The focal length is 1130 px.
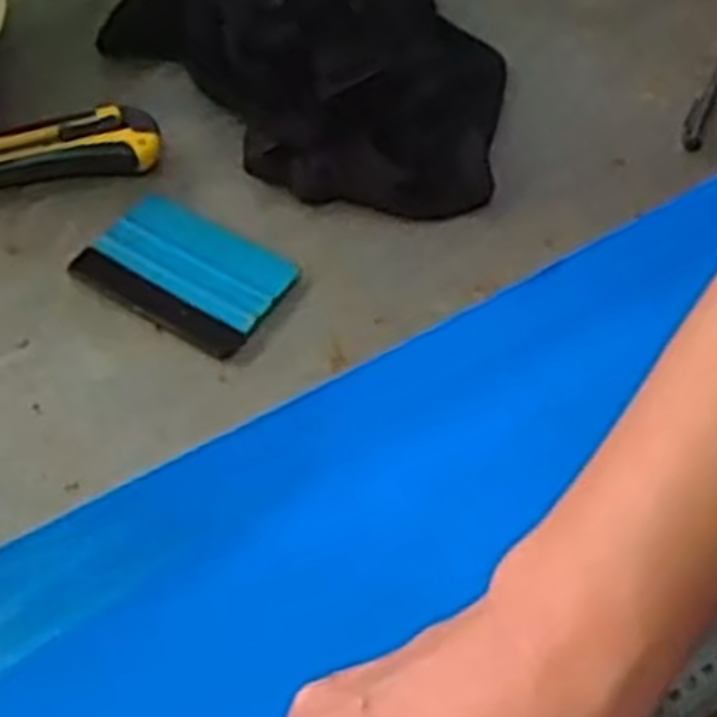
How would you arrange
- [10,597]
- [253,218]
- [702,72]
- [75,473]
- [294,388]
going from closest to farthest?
1. [10,597]
2. [75,473]
3. [294,388]
4. [253,218]
5. [702,72]

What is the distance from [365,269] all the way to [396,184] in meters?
0.06

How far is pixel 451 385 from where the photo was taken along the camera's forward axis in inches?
21.44

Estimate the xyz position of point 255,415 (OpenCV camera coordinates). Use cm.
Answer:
(-4.9, 2.7, 53.3)

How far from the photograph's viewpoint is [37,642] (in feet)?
1.48

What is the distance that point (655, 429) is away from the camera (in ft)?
1.01

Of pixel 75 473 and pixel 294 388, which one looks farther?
pixel 294 388

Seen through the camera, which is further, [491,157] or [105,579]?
[491,157]

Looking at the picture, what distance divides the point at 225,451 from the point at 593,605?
0.773 feet

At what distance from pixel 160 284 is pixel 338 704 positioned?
28.7 centimetres

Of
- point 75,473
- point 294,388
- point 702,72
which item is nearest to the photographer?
point 75,473

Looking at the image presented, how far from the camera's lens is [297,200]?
2.028 ft

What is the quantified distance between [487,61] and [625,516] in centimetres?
45.0

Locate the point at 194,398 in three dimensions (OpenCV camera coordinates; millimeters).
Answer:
(-78, 19, 534)

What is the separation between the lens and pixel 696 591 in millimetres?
299

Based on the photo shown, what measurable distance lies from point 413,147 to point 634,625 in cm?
38.3

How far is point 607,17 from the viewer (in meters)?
0.76

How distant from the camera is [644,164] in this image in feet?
2.19

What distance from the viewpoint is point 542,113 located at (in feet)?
2.25

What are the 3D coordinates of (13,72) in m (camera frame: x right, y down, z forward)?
(-0.209, -0.173, 0.675)

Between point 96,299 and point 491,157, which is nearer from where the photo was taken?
point 96,299

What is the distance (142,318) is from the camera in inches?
22.01

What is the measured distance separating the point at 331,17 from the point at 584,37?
191mm
